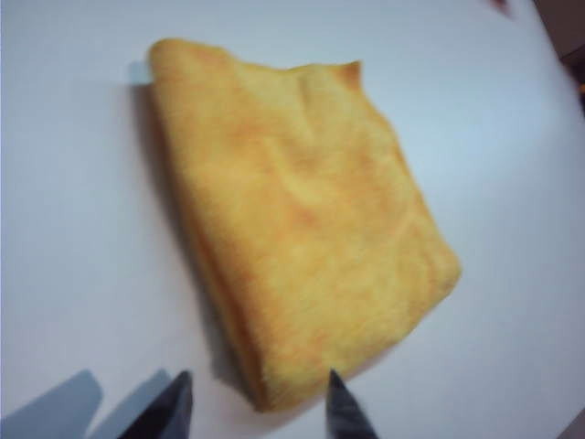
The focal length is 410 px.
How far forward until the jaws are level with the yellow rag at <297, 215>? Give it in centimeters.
Looks like 10.5 cm.

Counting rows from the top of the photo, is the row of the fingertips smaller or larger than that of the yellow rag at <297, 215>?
The row number is larger for the fingertips.

